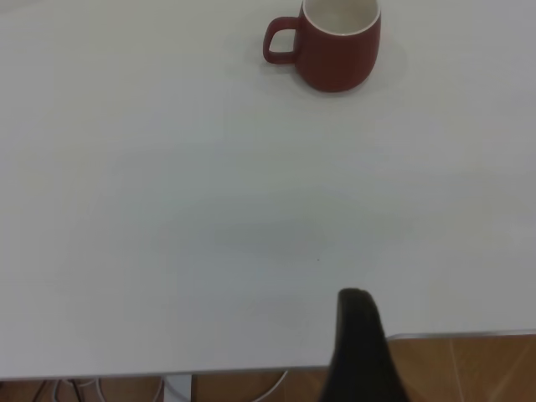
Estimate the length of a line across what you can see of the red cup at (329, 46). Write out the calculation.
Real size ≈ 12.0 cm
Edge pixels: (263, 46), (378, 46)
Size in the image = 378 - 263 = 115 px
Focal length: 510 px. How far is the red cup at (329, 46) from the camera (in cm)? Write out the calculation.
Distance from the camera = focal length · real size / size in the image = 510 · 12.0 / 115 = 53.2 cm
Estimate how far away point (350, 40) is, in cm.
48.7
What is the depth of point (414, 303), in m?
0.465
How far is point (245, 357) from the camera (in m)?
0.444
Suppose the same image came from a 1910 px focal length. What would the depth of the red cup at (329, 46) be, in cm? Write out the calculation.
Distance from the camera = focal length · real size / size in the image = 1910 · 12.0 / 115 = 199.3 cm
